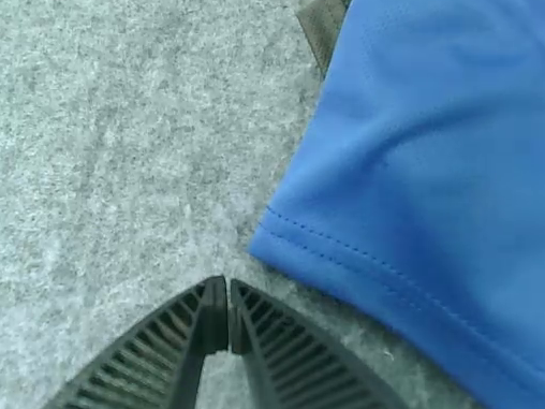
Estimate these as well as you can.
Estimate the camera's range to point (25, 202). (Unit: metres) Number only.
0.169
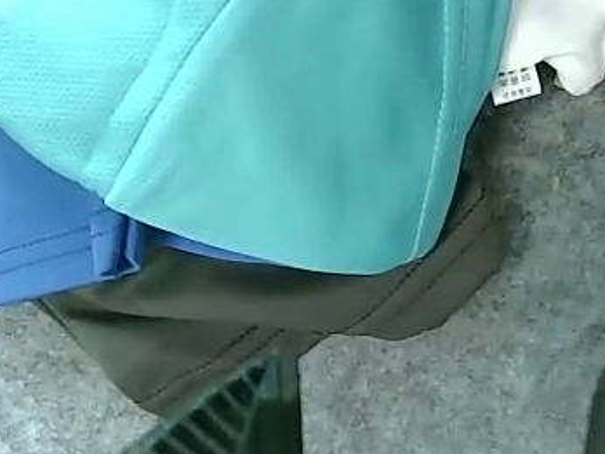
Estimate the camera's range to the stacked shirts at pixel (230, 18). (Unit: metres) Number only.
0.170
